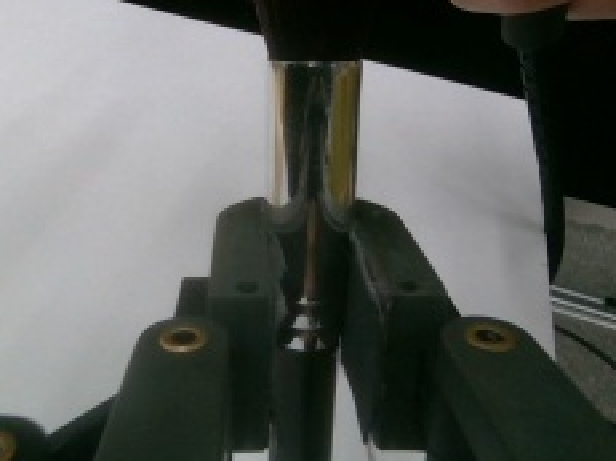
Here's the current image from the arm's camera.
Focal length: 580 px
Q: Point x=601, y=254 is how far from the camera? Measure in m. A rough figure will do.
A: about 1.53 m
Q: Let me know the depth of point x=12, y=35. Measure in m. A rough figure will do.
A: about 0.42 m
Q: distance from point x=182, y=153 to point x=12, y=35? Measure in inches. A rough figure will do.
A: about 8 in
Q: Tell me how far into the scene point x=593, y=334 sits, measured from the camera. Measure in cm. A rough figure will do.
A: about 129 cm
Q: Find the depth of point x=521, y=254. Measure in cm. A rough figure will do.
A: about 33 cm
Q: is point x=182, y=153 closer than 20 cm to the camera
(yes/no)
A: no
